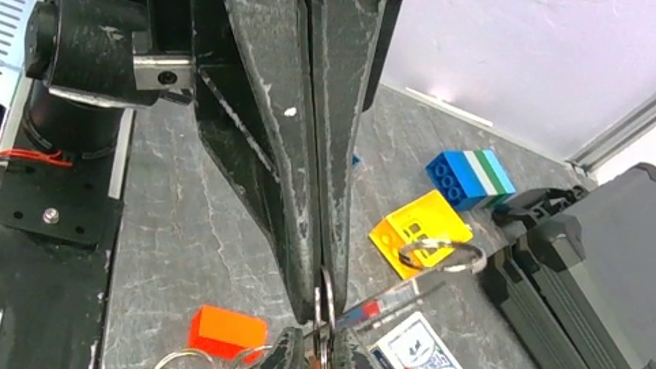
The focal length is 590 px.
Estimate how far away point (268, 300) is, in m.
0.48
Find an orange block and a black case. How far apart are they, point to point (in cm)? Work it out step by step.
Orange block: pixel (229, 331), depth ≈ 42.1 cm
Black case: pixel (606, 283), depth ≈ 56.5 cm
Offset across the image ≈ 34.1 cm
Depth offset = 56.5 - 42.1 = 14.4 cm
Total distance = √(offset across the image² + depth offset²) = √(34.1² + 14.4²) = 37.0 cm
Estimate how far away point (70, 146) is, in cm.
42.9
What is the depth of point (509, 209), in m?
0.71
